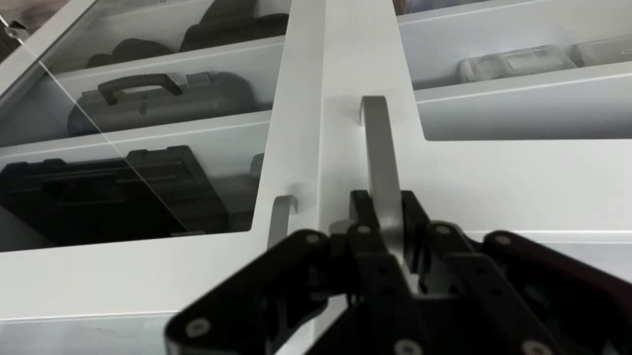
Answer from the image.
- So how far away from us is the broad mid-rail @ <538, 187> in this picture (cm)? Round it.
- The broad mid-rail @ <538, 187> is at a depth of 19 cm.
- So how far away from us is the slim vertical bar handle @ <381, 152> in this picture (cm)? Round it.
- The slim vertical bar handle @ <381, 152> is at a depth of 17 cm.
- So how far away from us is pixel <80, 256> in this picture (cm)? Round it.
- Pixel <80, 256> is at a depth of 32 cm.
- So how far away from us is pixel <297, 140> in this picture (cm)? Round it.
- Pixel <297, 140> is at a depth of 36 cm.
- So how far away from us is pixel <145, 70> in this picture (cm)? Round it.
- Pixel <145, 70> is at a depth of 64 cm.
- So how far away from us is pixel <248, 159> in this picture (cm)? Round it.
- Pixel <248, 159> is at a depth of 53 cm.
